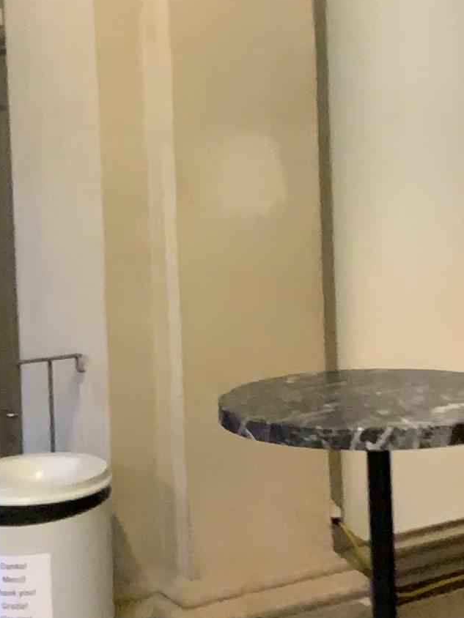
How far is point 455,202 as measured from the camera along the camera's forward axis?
15.2 feet

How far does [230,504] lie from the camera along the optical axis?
12.7 ft

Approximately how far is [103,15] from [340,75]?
3.26 feet

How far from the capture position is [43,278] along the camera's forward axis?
4.23 m

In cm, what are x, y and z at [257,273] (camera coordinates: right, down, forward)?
(9, -12, 386)

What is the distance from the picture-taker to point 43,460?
3590 mm

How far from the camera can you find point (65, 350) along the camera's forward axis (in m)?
4.08

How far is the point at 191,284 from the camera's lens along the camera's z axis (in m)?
3.74

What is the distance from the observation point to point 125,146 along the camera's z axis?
3.75 m

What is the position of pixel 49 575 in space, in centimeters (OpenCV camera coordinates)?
(-51, 74, 337)

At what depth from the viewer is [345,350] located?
14.5 ft

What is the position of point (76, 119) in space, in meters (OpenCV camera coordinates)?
(-0.51, -0.62, 3.82)

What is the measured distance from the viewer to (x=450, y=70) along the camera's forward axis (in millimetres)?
4576
